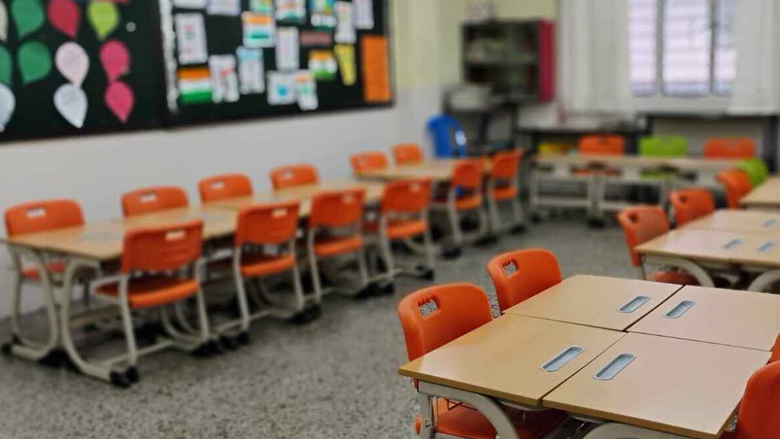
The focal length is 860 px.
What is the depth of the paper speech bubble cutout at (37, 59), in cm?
558.2
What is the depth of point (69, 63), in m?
5.82
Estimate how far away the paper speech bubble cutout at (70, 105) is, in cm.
585.2
